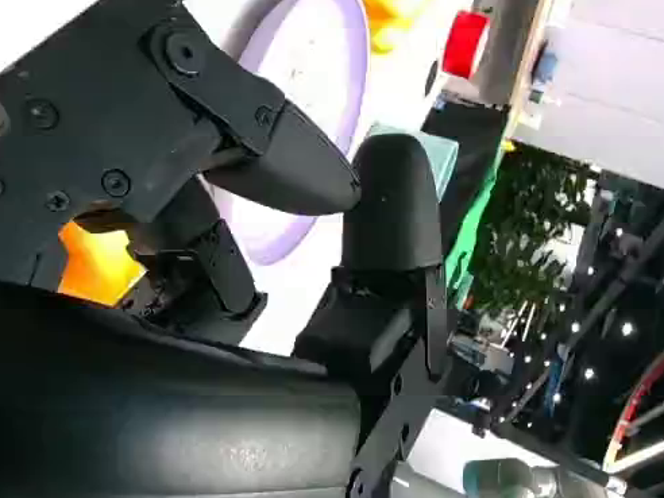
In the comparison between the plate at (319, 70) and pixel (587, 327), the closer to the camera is the plate at (319, 70).
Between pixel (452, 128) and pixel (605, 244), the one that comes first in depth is pixel (452, 128).
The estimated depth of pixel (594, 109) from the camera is 2.44 m.
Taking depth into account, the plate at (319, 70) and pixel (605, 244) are 4.82 m apart.
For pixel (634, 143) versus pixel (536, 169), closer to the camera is pixel (634, 143).
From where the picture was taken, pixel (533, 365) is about 5.02 m away.
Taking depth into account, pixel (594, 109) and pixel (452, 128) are 1.68 m apart.
